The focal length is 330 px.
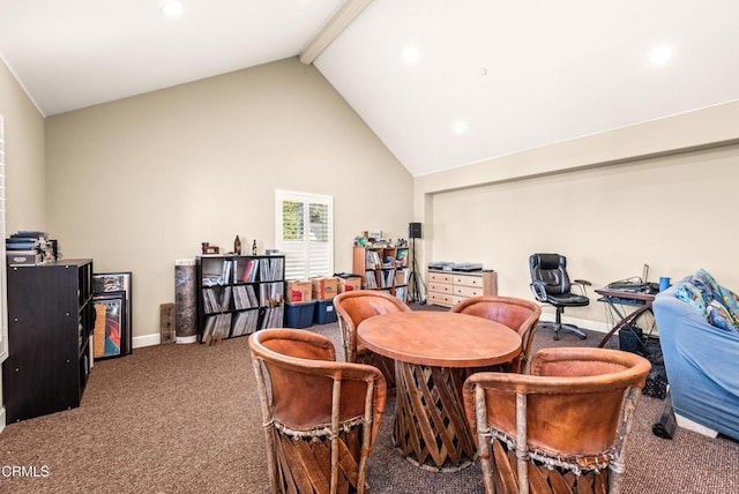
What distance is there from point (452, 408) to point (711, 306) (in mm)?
2004

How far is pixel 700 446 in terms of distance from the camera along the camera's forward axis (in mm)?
2066

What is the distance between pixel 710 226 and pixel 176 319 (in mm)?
6377

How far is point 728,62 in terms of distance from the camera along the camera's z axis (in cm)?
317

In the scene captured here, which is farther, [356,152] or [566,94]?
[356,152]

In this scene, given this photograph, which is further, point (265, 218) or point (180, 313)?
point (265, 218)

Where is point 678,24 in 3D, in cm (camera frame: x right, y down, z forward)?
(284, -204, 307)

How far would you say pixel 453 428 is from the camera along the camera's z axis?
1795mm

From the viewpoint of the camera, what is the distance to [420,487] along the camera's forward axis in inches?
66.6

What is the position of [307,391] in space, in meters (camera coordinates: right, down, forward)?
(-0.25, 0.58, 1.33)

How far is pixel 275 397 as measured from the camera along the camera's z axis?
1.42 metres

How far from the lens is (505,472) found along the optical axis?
1.23 m

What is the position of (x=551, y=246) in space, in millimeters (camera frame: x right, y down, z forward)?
(2815, -9, 5176)

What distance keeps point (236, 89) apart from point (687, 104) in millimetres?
5474

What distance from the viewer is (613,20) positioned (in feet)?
10.6

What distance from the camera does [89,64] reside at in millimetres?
2775

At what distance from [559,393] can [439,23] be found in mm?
4343

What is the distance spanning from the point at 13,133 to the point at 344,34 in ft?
12.9

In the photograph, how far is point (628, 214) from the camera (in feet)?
14.5

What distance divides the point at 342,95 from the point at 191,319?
439cm

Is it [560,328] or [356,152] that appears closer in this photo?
[560,328]

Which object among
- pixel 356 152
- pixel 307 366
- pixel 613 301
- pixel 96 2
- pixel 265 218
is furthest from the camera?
pixel 356 152

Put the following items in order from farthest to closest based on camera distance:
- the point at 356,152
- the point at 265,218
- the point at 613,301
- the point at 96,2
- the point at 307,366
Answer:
the point at 356,152 > the point at 265,218 > the point at 613,301 > the point at 96,2 > the point at 307,366
